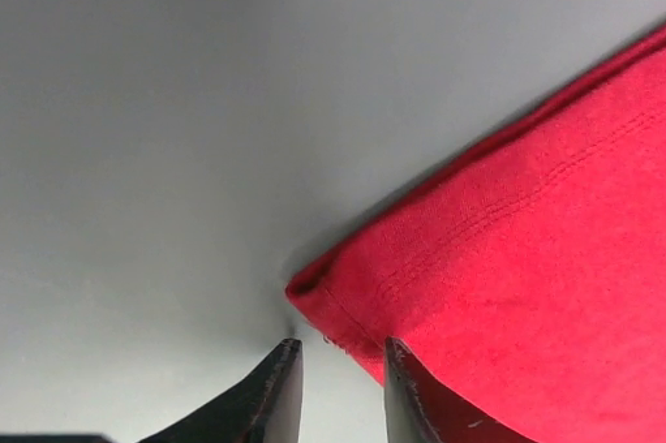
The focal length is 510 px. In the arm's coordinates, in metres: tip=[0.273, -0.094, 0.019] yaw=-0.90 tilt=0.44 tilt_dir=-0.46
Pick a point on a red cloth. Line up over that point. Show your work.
Red cloth: at (561, 275)
Going straight down, the gripper lands at: (336, 340)
Error right in the picture ≈ 0.082 m
Error up in the picture ≈ 0.001 m
Picture right, in the arm's axes = (cos(yaw), sin(yaw)) = (cos(-0.90), sin(-0.90)) = (0.622, -0.783)
Picture up, in the arm's axes = (-sin(yaw), cos(yaw)) = (0.783, 0.622)
Move = error right × picture right + error up × picture up = 0.082 × (0.622, -0.783) + 0.001 × (0.783, 0.622) = (0.052, -0.064) m
New position = tip + move = (0.273, -0.094) + (0.052, -0.064) = (0.325, -0.158) m
Distance to move = √(0.052² + (-0.064)²) = 0.082 m
Lined up before moving (within 0.02 m)? 0.082 ≥ 0.02, so no
